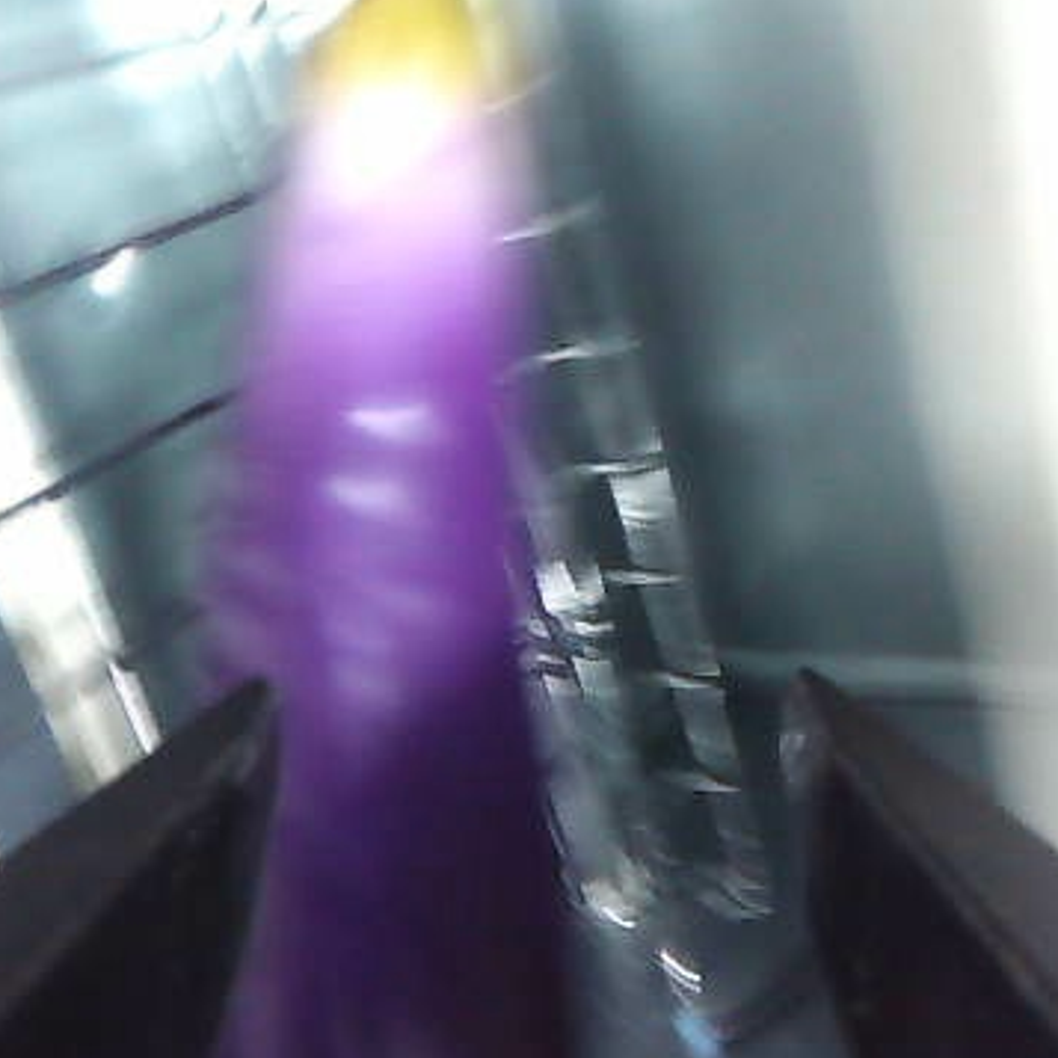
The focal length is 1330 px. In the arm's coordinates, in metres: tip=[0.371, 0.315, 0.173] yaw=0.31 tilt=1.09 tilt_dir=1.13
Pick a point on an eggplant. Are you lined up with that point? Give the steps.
Eggplant: pixel (389, 674)
Where the gripper would land if lowered straight down: (297, 735)
Offset right in the picture ≈ 0.006 m
Offset up in the picture ≈ 0.006 m
Picture right, in the arm's axes = (cos(yaw), sin(yaw)) = (cos(0.31), sin(0.31)) = (0.952, 0.305)
Picture up, in the arm's axes = (-sin(yaw), cos(yaw)) = (-0.305, 0.952)
Move = offset right × picture right + offset up × picture up = 0.006 × (0.952, 0.305) + 0.006 × (-0.305, 0.952) = (0.004, 0.008) m
New position = tip + move = (0.371, 0.315) + (0.004, 0.008) = (0.375, 0.323) m
Length of the move = √(0.004² + 0.008²) = 0.009 m
Lined up (within 0.02 m)? 0.009 < 0.02, so yes
